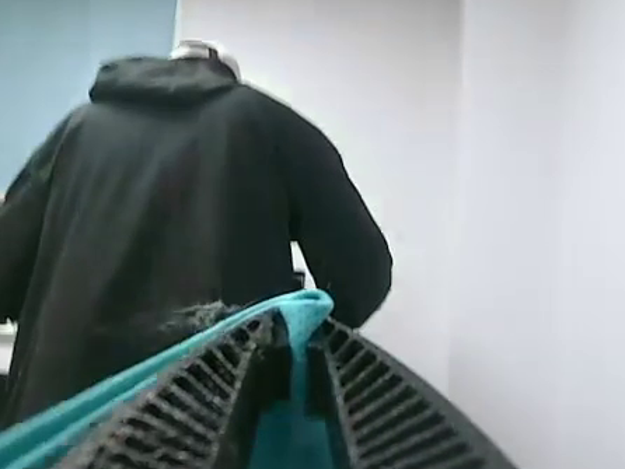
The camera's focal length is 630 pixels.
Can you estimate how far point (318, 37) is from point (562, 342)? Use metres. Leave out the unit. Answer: 1.03
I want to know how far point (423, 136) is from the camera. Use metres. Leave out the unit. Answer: 1.71
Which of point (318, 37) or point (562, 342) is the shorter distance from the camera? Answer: point (562, 342)
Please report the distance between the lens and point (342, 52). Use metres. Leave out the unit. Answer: 1.76
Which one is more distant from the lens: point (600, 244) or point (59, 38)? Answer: point (59, 38)
